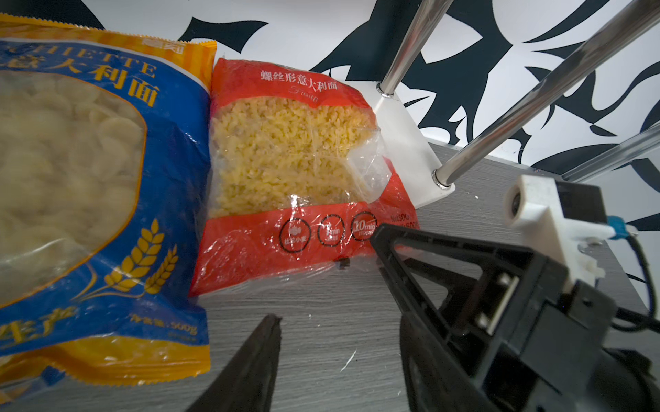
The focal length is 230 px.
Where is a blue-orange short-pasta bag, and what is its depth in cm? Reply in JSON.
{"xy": [104, 96], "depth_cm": 14.3}
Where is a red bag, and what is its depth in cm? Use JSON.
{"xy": [306, 182], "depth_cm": 17.7}
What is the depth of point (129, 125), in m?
0.145
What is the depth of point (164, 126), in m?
0.159
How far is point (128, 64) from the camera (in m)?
0.160
